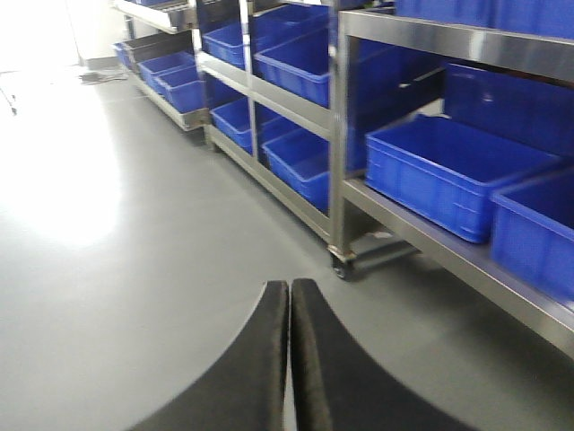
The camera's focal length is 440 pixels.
the spot at pixel (121, 226) depth (from camera) (m):
2.00
viewer distance to the spot at pixel (438, 138) (m):
1.47
the spot at pixel (306, 268) z-depth (m):
1.68
estimated depth of the spot at pixel (143, 177) (m):
2.45
dist the spot at pixel (306, 268) to the spot at pixel (143, 177) (m):
1.22
the spot at pixel (297, 339)/the spot at pixel (209, 119) closer to camera:
spot at pixel (297, 339)
measured depth of the spot at pixel (141, 144) (m):
2.88
